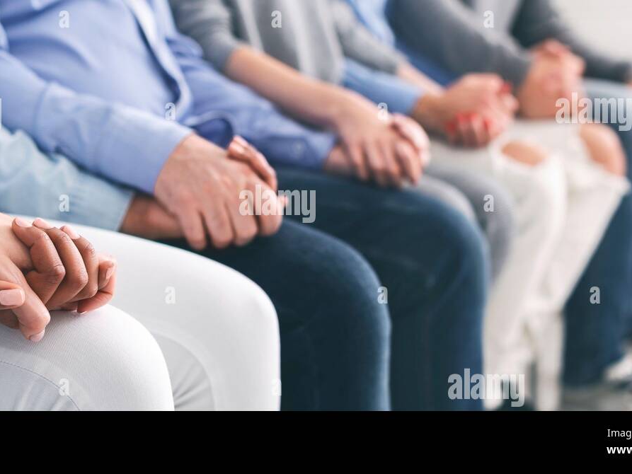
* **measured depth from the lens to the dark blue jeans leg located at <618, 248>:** 2.53 metres
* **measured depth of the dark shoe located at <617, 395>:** 2.52 metres
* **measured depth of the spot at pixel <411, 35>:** 2.70 metres
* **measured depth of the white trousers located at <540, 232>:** 2.17 metres
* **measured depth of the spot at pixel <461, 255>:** 1.86 metres
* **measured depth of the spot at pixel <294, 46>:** 2.14 metres
